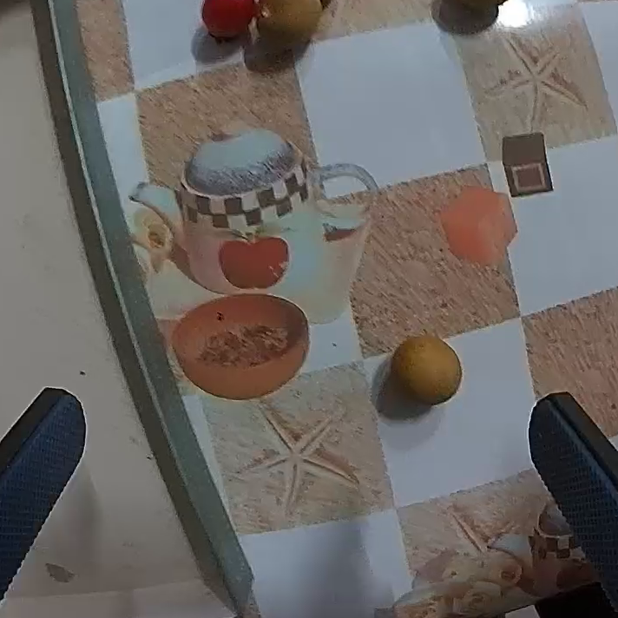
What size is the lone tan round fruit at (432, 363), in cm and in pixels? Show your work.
True size: about 2.2 cm
Edge pixels: (406, 390), (449, 346)
Size in pixels = sqrt((449 - 406)^2 + (390 - 346)^2) = 62 px
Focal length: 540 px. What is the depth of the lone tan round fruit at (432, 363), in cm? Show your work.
Distance from the camera = focal length * true size / size in pixels = 540 * 2.2 / 62 = 19.2 cm
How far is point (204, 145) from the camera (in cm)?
20.8
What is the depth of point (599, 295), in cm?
20.1
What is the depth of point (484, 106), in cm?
20.5
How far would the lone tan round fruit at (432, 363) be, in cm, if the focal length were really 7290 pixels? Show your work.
Distance from the camera = focal length * true size / size in pixels = 7290 * 2.2 / 62 = 258.7 cm
